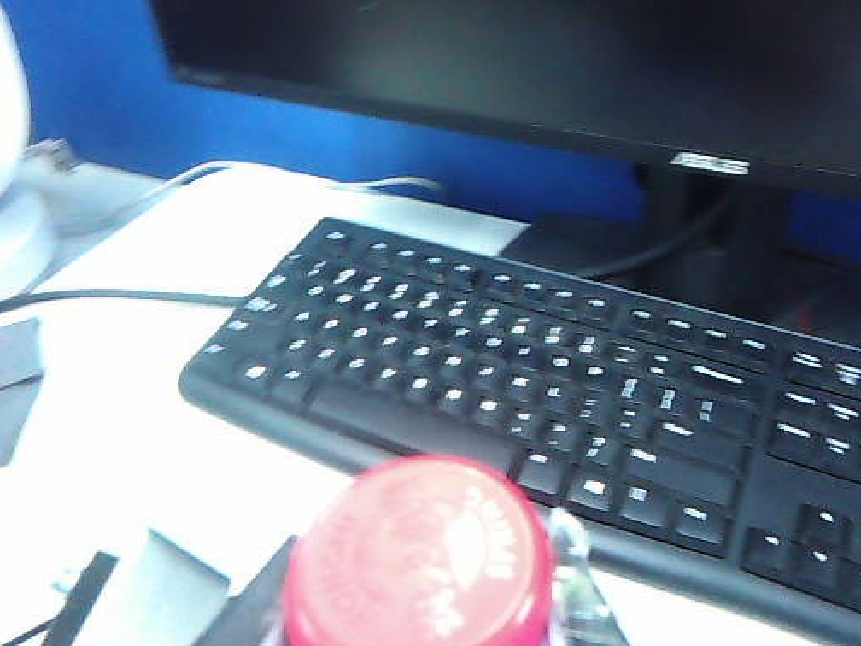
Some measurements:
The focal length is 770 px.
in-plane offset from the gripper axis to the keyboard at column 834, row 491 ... right 15.0 centimetres; down 18.8 centimetres
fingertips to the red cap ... 0.6 centimetres
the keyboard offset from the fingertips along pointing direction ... 17.3 centimetres
